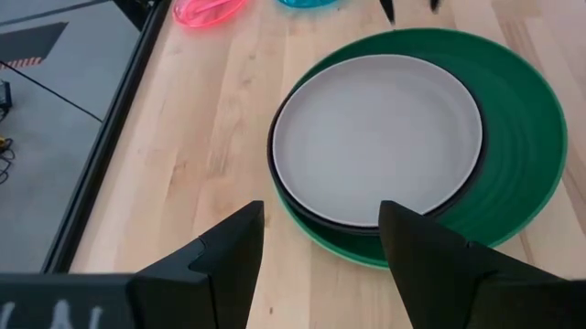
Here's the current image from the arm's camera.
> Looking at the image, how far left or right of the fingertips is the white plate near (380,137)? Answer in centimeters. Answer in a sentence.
The left/right gap between the gripper fingers and the white plate near (380,137) measures 7.3 centimeters right.
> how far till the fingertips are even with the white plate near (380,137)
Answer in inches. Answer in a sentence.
The axial distance from the jaws to the white plate near (380,137) is 7.4 inches.
